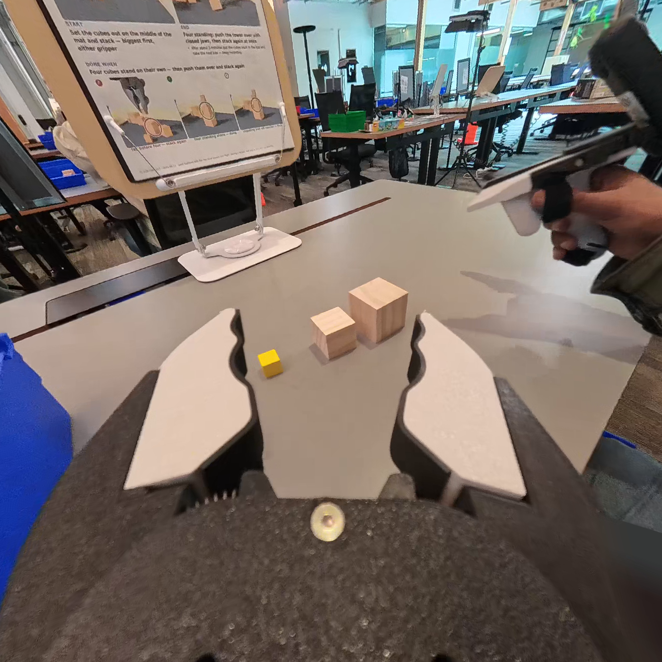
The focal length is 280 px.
Q1. In terms of distance from the camera, by what margin does the spot at (132, 255) exceed the spot at (210, 409)?
A1. roughly 2.395 meters

Q2. In this picture, how far from the camera is the spot at (11, 26)?
A2. roughly 4.155 meters

Q3. Which is the far one, the spot at (474, 14) or the spot at (587, 323)?
A3. the spot at (474, 14)

Q4. What's the distance from my viewpoint to the spot at (467, 302)?
A4. roughly 0.382 meters

